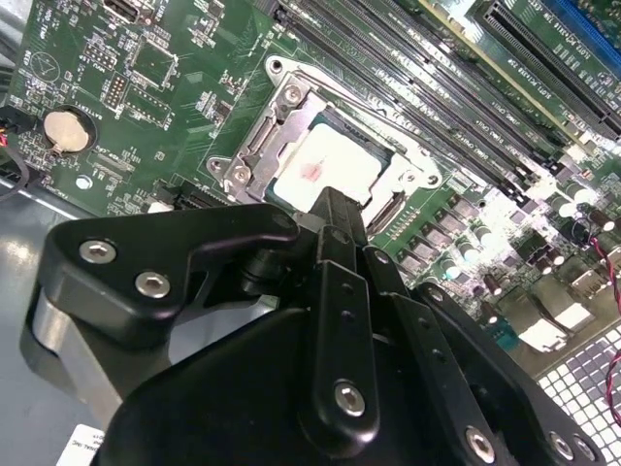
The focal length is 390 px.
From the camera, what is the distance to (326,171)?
18.6 centimetres

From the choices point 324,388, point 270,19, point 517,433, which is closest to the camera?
point 324,388

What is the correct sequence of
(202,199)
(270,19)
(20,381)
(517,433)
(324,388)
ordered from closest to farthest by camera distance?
(324,388)
(517,433)
(20,381)
(270,19)
(202,199)

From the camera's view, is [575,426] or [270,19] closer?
[575,426]

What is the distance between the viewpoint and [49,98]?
6.97 inches

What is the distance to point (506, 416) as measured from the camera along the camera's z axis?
0.091 meters

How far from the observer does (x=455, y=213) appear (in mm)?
200

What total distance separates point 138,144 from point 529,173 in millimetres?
190

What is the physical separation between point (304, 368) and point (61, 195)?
189mm

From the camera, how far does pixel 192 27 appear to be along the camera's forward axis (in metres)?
0.162

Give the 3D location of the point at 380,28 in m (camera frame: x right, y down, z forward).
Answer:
(0.030, -0.085, 0.160)

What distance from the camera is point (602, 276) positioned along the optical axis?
0.209m

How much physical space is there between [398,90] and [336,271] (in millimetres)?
109

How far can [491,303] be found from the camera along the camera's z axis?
0.238 meters

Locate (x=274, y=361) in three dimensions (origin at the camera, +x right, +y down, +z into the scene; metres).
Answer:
(-0.007, 0.025, 0.074)

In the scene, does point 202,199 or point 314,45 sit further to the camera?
point 202,199

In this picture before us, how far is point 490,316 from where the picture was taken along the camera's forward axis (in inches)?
9.03

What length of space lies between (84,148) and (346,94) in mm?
128

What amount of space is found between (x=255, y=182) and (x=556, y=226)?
16.6cm

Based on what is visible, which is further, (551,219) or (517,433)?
(551,219)

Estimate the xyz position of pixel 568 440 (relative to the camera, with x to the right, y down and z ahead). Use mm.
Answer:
(56, 45, 82)

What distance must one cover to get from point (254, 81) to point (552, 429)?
163 millimetres

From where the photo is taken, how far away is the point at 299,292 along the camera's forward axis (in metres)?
0.107
